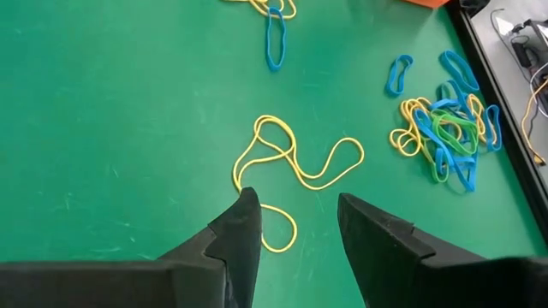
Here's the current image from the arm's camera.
Q1. how far left or right do the fingers have to go to be in line with the black frame rail @ (532, 182)
Use meters.
A1. Right 0.319 m

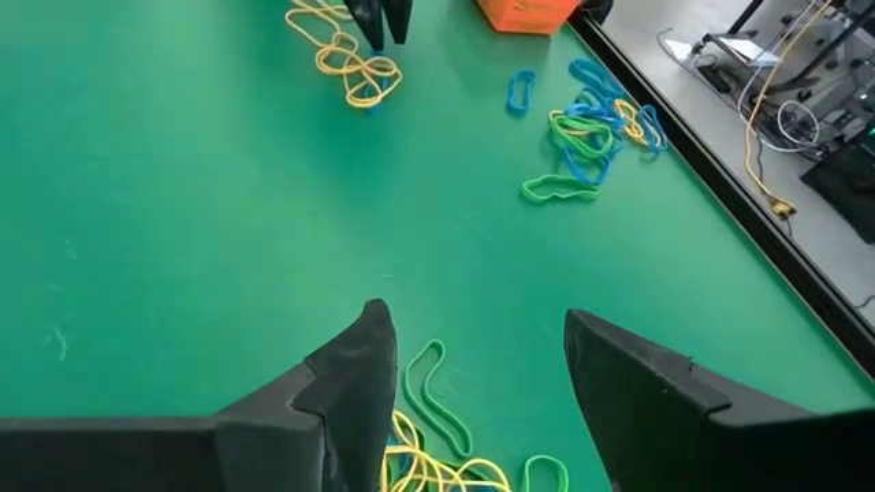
Q2. how far left or right do the fingers have to go to be in line with the black frame rail @ (842, 320)
Use meters.
A2. Right 0.344 m

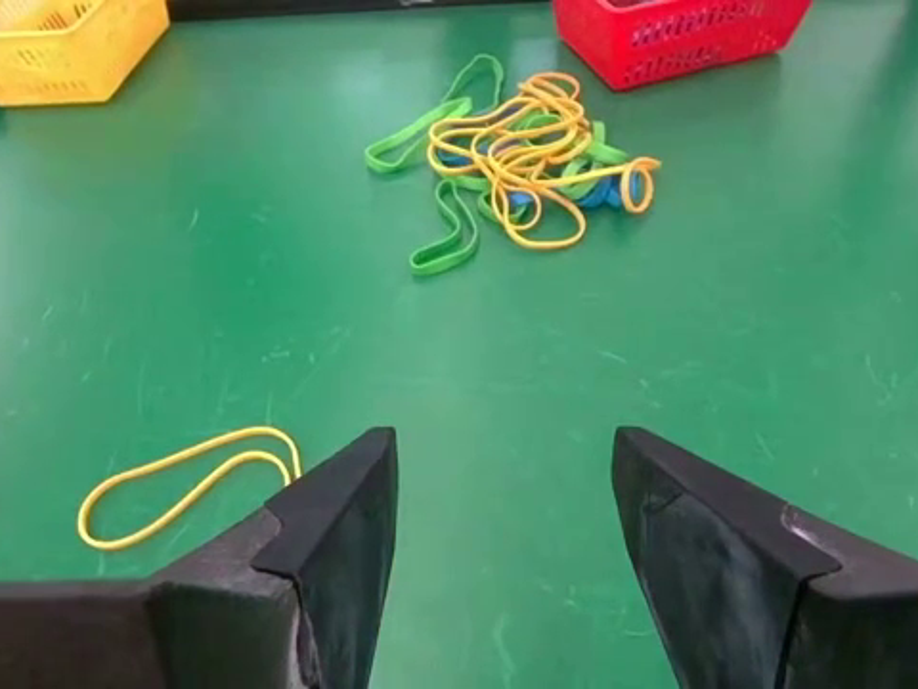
Q3. how far left or right do the fingers have to go to be in line with the red basket @ (647, 41)
Use meters.
A3. Right 0.107 m

